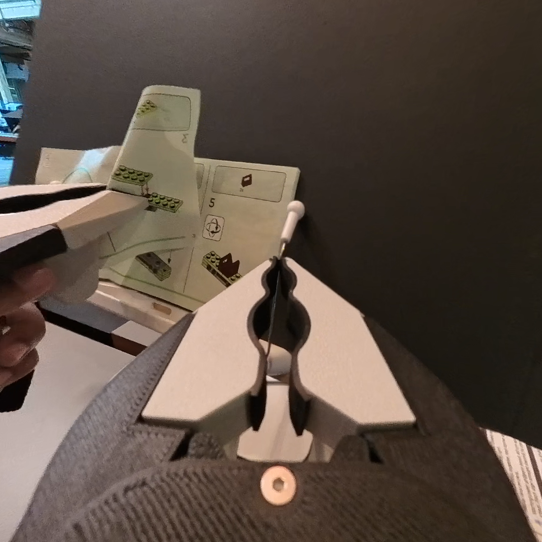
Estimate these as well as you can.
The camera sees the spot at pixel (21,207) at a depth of 16.0 centimetres.
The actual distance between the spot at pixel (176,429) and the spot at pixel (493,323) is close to 14.1 centimetres.
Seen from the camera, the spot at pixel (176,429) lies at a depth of 6.1 centimetres.
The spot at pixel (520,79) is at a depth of 12.9 centimetres.
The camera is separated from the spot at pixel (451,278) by 13.8 centimetres.
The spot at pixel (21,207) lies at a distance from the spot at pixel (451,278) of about 22.4 centimetres.
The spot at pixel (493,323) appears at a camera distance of 12.9 centimetres.
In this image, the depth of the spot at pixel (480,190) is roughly 13.4 centimetres.
